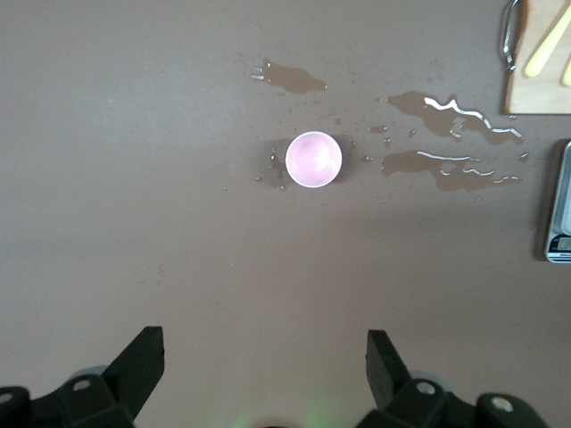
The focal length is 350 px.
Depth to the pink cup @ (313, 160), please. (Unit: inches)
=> It's roughly 19.9 in from the lens.
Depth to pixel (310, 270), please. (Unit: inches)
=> It's roughly 23.8 in from the lens.
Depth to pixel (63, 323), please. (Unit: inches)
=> It's roughly 25.4 in from the lens.
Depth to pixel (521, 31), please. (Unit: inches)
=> It's roughly 19.5 in from the lens.
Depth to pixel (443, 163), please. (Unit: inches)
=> It's roughly 21.8 in from the lens.
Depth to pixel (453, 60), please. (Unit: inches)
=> It's roughly 20.3 in from the lens.
